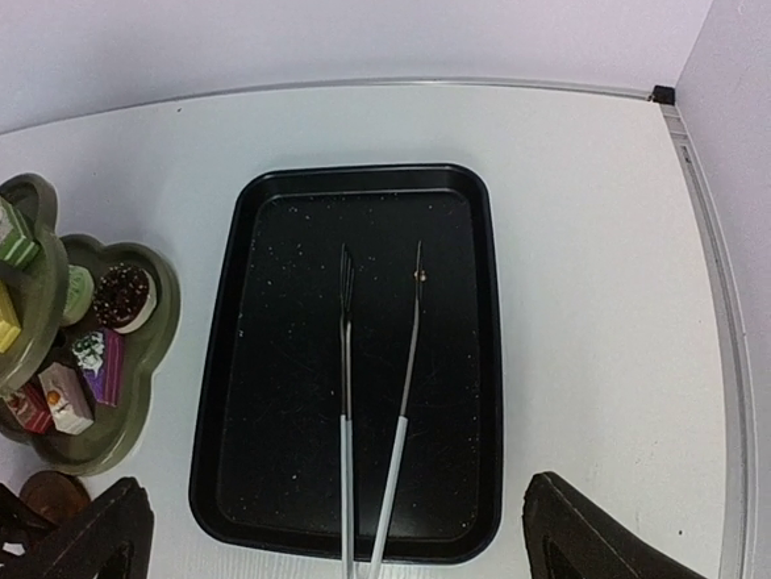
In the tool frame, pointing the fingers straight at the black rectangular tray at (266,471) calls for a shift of 58 millimetres to the left and 205 millimetres down.
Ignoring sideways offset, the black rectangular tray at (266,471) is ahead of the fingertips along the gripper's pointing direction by 178 millimetres.
